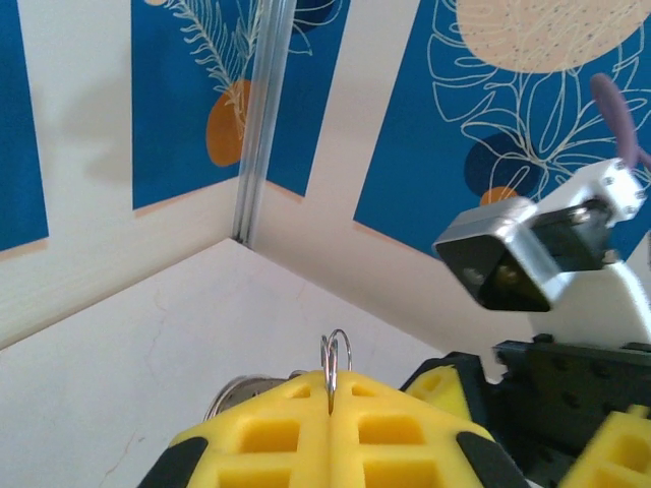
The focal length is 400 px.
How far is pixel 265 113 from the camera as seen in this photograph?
0.761 metres

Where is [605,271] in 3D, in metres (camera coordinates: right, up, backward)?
(0.102, -0.010, -0.144)

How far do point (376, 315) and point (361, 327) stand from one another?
118 millimetres

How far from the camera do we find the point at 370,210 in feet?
2.438

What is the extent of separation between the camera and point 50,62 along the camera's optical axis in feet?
1.402

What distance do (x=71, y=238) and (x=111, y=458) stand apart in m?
0.287

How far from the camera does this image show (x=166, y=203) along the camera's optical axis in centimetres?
66.9

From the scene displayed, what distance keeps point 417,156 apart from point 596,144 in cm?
25.2

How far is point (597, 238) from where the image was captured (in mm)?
140

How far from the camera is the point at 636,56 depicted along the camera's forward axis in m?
0.495

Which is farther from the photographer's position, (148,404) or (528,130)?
(528,130)

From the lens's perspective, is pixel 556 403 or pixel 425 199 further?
pixel 425 199

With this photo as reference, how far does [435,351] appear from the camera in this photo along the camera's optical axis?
2.262 feet

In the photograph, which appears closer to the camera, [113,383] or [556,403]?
[556,403]

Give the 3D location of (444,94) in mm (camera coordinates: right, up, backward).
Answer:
(182, 231, -616)

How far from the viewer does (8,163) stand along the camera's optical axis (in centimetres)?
43.4

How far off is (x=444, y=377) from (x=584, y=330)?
0.062 metres
